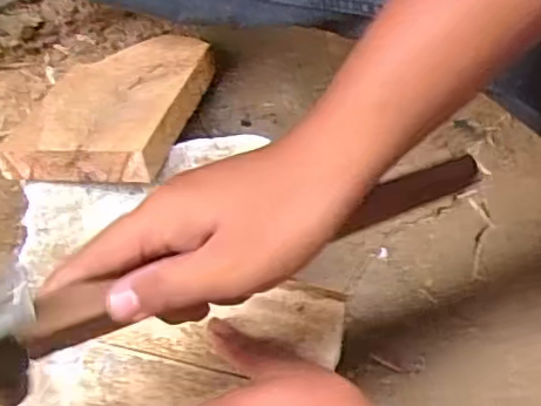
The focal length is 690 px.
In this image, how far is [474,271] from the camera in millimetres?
580

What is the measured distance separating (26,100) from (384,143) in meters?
0.45

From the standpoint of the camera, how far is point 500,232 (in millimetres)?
588

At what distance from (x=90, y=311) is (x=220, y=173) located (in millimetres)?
90

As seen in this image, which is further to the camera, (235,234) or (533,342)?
(533,342)

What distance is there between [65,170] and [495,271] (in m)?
0.36

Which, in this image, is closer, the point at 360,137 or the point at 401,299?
the point at 360,137

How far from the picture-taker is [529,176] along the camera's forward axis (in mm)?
600

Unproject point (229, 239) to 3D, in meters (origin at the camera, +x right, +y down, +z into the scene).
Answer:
(-0.018, 0.016, 0.301)

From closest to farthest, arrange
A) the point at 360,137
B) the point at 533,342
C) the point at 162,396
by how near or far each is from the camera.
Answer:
the point at 360,137 < the point at 162,396 < the point at 533,342

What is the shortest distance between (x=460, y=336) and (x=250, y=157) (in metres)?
0.32

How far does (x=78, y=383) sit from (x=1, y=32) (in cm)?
37.6

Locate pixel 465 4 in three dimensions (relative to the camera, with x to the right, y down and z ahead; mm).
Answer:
(81, -83, 287)

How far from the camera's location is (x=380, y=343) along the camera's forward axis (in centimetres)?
56.5

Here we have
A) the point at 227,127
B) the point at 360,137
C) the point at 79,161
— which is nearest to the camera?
the point at 360,137

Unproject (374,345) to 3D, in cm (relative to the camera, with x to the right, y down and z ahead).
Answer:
(8.6, 11.7, 56.5)

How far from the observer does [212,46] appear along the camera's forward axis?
2.048 feet

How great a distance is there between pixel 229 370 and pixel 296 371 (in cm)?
5.7

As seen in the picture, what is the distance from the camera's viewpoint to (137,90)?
562mm

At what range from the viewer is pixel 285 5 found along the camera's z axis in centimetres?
51.6

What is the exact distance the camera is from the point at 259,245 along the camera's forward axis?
11.86 inches

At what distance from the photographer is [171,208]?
313mm
